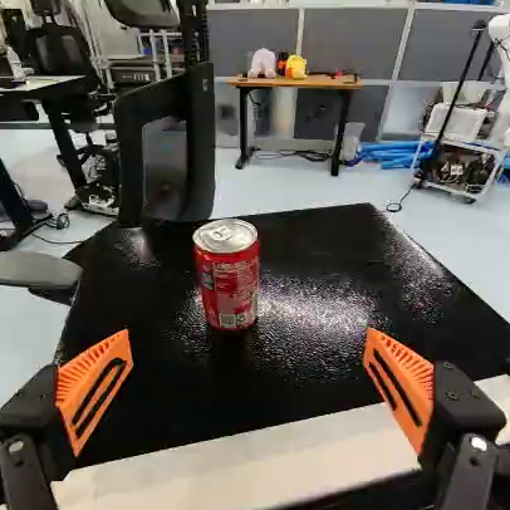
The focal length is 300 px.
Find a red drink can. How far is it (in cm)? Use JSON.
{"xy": [227, 275], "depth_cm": 25.7}
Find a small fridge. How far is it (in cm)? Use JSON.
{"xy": [308, 241], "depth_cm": 44.2}
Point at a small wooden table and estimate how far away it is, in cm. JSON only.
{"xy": [294, 82], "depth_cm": 224.1}
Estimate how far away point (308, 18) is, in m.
2.297
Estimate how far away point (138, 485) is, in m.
0.206
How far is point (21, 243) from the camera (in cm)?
192.4
